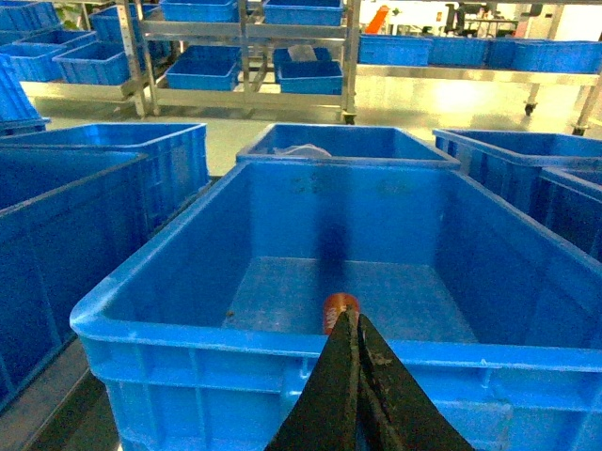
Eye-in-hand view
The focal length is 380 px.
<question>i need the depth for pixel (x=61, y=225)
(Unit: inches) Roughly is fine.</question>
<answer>It's roughly 16 inches from the lens.</answer>
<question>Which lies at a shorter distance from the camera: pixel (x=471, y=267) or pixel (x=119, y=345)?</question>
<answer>Looks like pixel (x=119, y=345).</answer>
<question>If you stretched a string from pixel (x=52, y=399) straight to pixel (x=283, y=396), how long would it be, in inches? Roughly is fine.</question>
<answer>Looks like 10 inches.</answer>
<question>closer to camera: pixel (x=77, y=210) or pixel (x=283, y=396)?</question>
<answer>Pixel (x=283, y=396), it seems.</answer>
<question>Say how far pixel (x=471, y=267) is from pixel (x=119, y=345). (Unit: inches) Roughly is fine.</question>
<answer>That's roughly 16 inches.</answer>
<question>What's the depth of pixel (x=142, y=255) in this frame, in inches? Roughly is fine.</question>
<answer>About 10 inches.</answer>
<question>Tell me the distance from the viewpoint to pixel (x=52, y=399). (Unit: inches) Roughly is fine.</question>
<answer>I'd estimate 12 inches.</answer>
